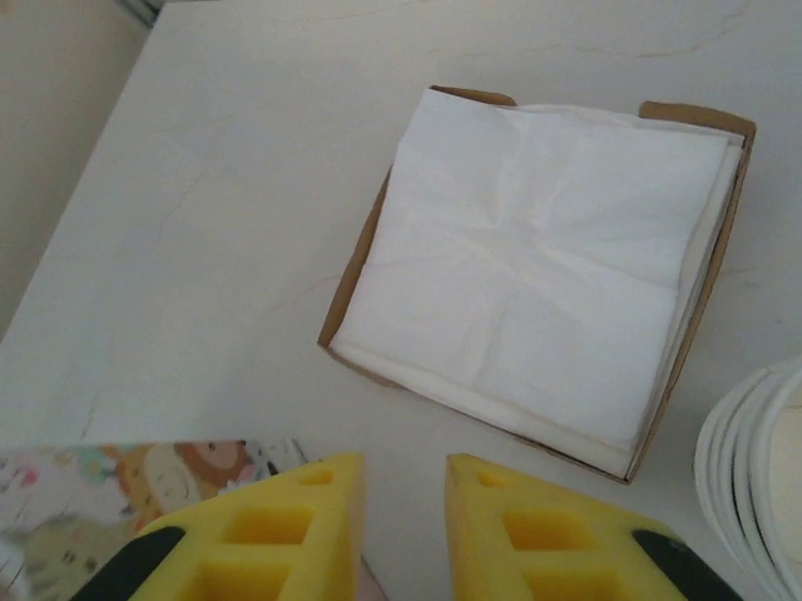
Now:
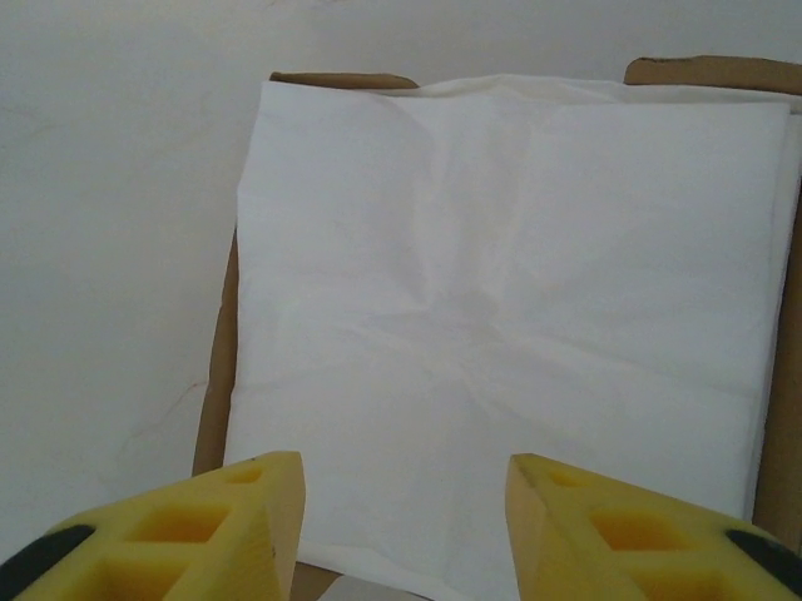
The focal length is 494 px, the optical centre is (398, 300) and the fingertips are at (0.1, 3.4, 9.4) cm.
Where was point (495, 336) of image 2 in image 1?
[534, 247]
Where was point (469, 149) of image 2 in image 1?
[539, 143]
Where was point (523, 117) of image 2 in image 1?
[575, 128]
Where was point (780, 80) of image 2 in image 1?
[722, 123]
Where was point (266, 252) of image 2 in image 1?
[406, 183]
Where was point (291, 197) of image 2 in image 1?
[429, 153]
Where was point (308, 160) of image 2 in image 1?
[443, 135]
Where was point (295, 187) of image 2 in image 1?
[432, 148]
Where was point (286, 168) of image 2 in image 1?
[429, 137]
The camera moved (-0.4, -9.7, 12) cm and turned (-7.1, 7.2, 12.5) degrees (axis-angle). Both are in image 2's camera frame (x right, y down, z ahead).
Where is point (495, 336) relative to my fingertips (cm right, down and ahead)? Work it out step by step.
Match in image 1: (534, 247)
Lens distortion: small
Corrected for the turn = (534, 247) rotated by (7.1, -7.2, -12.5) degrees = (451, 165)
Parallax in y = 165 - 336 = -171 px
Pixels from centre = 165 - 300 = -135 px
Depth = (focal length * move down - pixels from centre * move ahead) / parallax = (494 * (-9.7) - (-135) * 12) / (-171) = (-4791.8 - (-1620)) / (-171) = -3171.8 / (-171) = 18.5 cm
Right of the camera = (x - centre x) * depth / focal length = (495 - 398) * 18.5 / 494 = 3.6 cm
Down from the camera = (y - centre y) * depth / focal length = (336 - 300) * 18.5 / 494 = 1.3 cm
From the fingertips = (right, down, depth) - fingertips = (3.6, 1.3, 18.5) - (0.1, 3.4, 9.4) = (3.5, -2.1, 9.1) cm
Would closing now pinch that exact spot? no
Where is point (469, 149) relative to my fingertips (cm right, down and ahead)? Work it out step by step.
Match in image 1: (539, 143)
Lens distortion: small
Corrected for the turn = (539, 143) rotated by (7.1, -7.2, -12.5) degrees = (435, 56)
Parallax in y = 56 - 149 = -93 px
Pixels from centre = 56 - 300 = -244 px
Depth = (focal length * move down - pixels from centre * move ahead) / parallax = (494 * (-9.7) - (-244) * 12) / (-93) = (-4791.8 - (-2928)) / (-93) = -1863.8 / (-93) = 20.0 cm
Right of the camera = (x - centre x) * depth / focal length = (469 - 398) * 20.0 / 494 = 2.9 cm
Down from the camera = (y - centre y) * depth / focal length = (149 - 300) * 20.0 / 494 = -6.1 cm
From the fingertips = (right, down, depth) - fingertips = (2.9, -6.1, 20.0) - (0.1, 3.4, 9.4) = (2.8, -9.5, 10.6) cm
Would closing now pinch that exact spot? no
